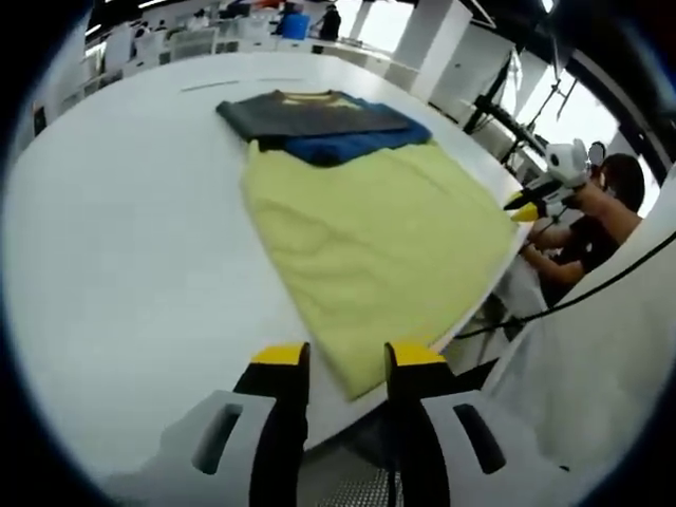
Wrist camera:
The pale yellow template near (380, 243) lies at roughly 7.3 inches from the camera.
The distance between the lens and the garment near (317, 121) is 10.8 inches.
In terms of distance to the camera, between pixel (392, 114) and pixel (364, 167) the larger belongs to pixel (392, 114).
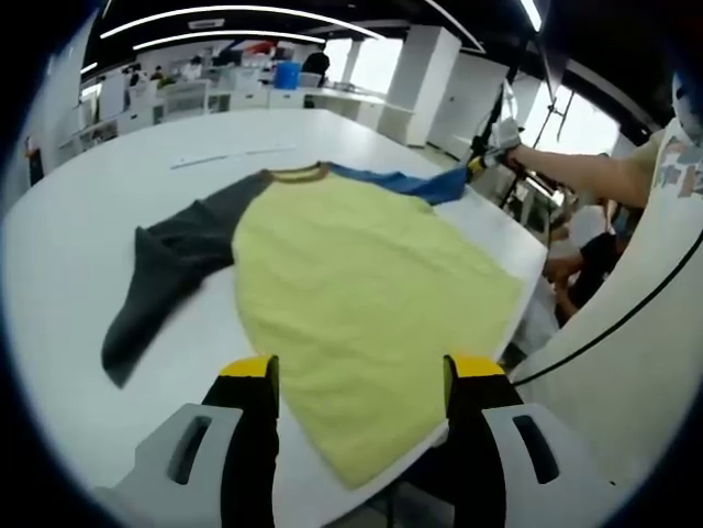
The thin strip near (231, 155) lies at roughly 16.3 inches from the camera.
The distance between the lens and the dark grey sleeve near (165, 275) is 6.6 inches.
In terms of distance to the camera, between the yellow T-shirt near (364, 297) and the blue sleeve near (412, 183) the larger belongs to the blue sleeve.
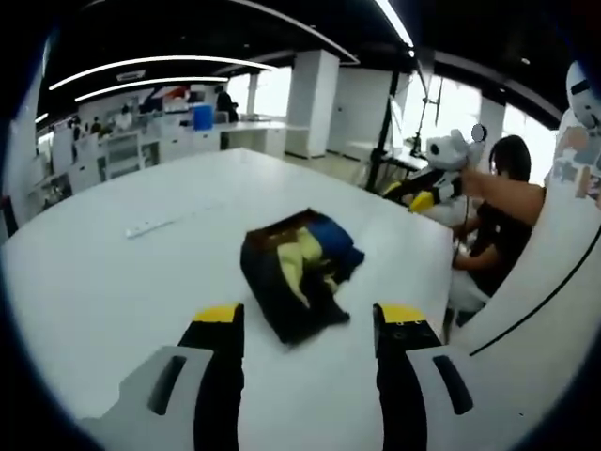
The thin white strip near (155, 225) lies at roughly 14.5 inches from the camera.
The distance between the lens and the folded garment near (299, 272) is 9.5 inches.
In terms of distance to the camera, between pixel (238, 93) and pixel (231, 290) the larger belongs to pixel (238, 93).
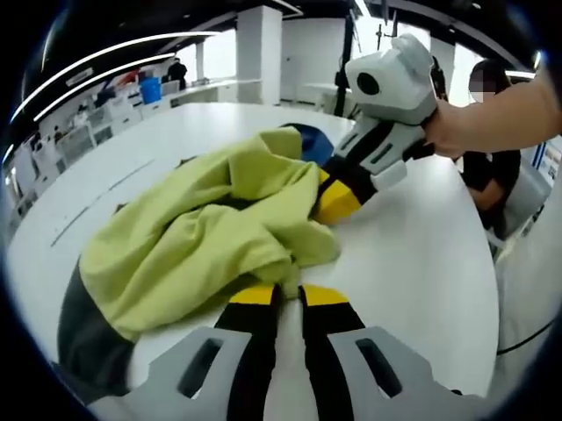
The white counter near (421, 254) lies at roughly 5.5 inches from the camera.
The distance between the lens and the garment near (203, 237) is 4.7 inches.
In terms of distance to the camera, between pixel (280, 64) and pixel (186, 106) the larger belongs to pixel (280, 64).
